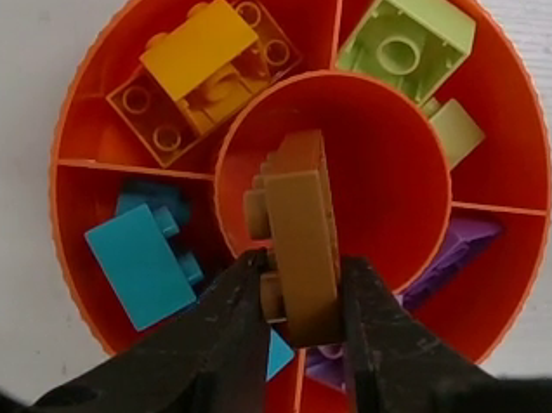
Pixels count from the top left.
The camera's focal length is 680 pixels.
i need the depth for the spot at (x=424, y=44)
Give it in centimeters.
Close to 20.1 cm.
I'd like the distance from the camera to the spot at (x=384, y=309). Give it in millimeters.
That's 106 mm.
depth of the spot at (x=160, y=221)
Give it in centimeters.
That's 19.8 cm.
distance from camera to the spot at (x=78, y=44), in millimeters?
276 mm.
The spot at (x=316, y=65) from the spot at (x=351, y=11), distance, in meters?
About 0.020 m, straight-line.
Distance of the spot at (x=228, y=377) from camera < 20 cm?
yes
